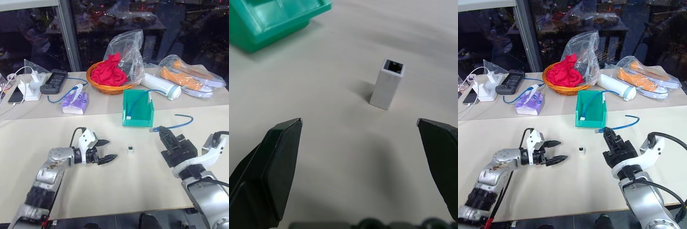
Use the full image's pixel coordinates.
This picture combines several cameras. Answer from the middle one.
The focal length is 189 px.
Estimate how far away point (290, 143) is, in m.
0.081
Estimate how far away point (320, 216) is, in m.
0.089
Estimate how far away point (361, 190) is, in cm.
10.2
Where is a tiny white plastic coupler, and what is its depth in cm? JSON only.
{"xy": [388, 84], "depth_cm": 13.9}
